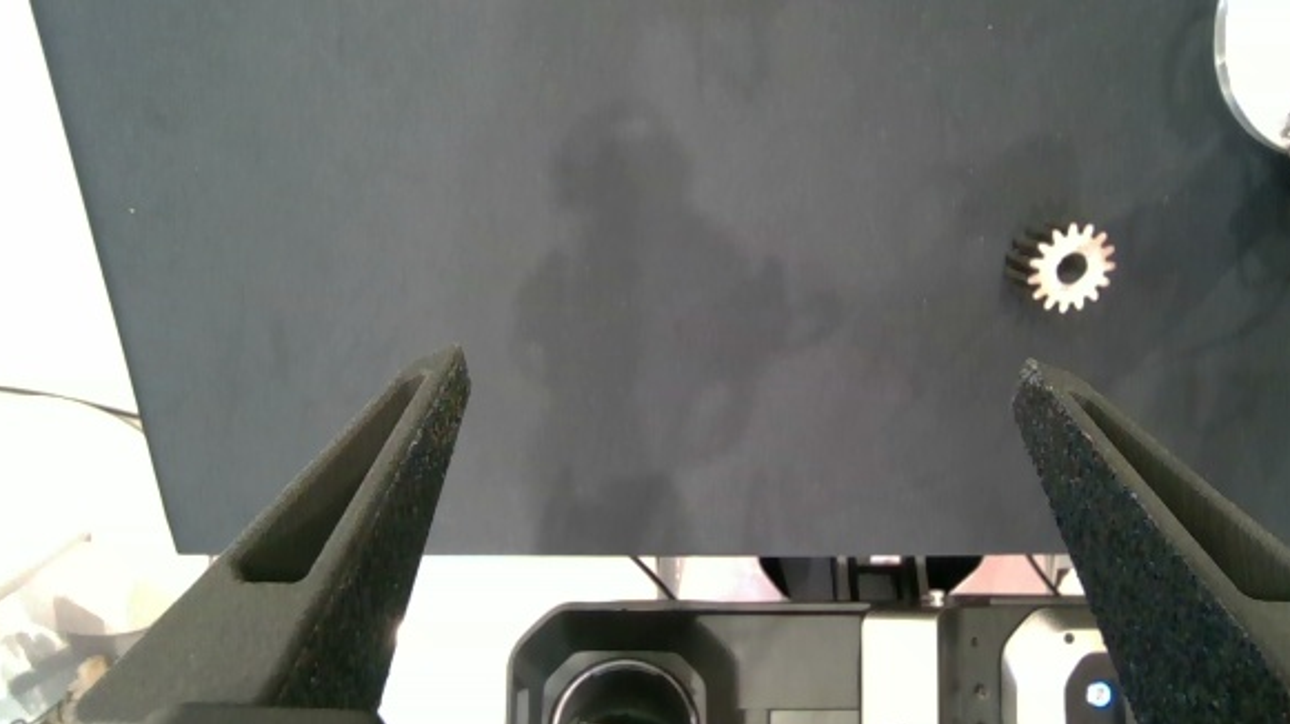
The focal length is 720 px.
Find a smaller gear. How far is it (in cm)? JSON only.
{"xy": [1060, 258], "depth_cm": 34.0}
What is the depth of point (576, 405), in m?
0.378
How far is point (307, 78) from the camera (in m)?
0.317
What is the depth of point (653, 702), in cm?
41.4
